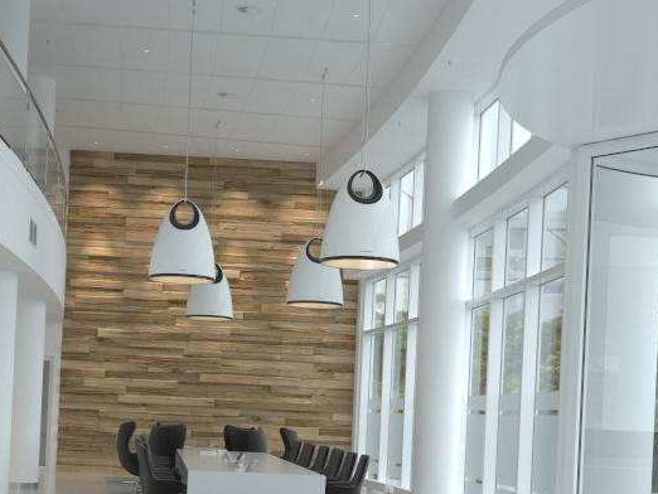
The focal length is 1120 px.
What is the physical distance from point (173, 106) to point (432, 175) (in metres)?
5.55

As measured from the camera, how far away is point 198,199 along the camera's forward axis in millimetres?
23573

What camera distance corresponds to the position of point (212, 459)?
48.7 ft

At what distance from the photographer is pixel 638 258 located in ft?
22.4

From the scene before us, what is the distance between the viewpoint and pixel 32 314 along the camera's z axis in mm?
17805

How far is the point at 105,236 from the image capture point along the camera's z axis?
2326cm

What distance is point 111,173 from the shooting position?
23440 millimetres

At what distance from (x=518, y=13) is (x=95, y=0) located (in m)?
5.45

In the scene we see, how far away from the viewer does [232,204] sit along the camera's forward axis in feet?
77.7

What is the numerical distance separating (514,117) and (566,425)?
6.21 feet

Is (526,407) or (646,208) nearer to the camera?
(646,208)

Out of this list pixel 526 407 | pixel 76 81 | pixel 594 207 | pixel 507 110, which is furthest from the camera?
pixel 76 81

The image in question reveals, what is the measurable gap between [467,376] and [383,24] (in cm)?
526

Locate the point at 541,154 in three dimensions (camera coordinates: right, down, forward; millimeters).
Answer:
(2255, -960, 12456)

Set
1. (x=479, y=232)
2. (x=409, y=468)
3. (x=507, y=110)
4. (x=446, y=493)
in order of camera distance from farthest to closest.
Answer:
(x=409, y=468) → (x=479, y=232) → (x=446, y=493) → (x=507, y=110)

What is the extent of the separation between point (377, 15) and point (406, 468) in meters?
8.30

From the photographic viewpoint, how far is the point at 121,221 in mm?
23332

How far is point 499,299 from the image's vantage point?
51.3 feet

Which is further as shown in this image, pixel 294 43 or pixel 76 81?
pixel 76 81

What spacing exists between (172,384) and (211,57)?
8164mm

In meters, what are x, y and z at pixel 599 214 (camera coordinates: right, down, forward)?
(1.64, -0.18, 7.07)

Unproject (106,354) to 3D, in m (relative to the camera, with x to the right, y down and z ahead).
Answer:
(-4.62, 2.21, 22.92)

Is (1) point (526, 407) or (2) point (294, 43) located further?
(2) point (294, 43)
